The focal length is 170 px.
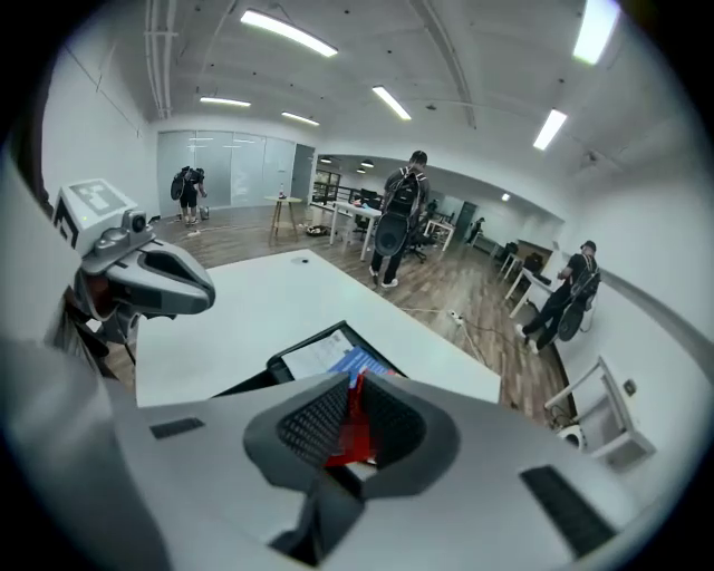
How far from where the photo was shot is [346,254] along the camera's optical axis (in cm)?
274.7

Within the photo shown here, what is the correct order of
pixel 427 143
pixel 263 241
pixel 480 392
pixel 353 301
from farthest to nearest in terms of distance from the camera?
pixel 427 143
pixel 263 241
pixel 353 301
pixel 480 392

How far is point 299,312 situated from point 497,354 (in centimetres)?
207.3

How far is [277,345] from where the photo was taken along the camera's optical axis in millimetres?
293

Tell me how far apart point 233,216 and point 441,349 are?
16.431 feet

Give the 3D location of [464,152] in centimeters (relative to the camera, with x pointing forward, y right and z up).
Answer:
(280.4, 239.8, 310.4)

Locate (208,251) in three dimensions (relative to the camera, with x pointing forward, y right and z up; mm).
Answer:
(1977, -2219, 563)

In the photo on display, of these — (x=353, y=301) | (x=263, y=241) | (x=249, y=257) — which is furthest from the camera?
(x=263, y=241)

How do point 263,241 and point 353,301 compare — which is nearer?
point 353,301

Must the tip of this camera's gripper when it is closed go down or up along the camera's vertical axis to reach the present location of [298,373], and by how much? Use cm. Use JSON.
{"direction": "down", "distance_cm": 4.5}

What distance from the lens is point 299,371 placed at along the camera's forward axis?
0.182m

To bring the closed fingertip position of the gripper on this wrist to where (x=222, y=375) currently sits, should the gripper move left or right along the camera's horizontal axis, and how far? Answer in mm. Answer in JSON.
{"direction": "left", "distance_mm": 212}

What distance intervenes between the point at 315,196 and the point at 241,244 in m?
4.048

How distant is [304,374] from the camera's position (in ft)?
0.596

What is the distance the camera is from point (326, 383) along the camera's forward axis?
92 mm

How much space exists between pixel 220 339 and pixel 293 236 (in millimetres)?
3027

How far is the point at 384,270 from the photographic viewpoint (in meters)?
2.529

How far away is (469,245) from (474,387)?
603.3cm

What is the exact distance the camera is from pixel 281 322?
1.119 ft

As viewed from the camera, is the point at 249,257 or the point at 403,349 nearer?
the point at 403,349

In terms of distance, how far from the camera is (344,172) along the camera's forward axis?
5.009 meters

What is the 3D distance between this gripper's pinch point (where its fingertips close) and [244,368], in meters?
0.238

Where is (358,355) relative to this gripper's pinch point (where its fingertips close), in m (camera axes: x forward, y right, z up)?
(0.115, 0.007, -0.037)

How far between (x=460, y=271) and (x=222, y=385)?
4.052 m

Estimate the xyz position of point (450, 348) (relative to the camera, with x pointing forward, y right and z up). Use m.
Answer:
(0.375, 0.226, -0.146)

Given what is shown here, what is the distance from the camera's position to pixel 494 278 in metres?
3.688

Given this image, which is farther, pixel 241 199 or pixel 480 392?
pixel 241 199
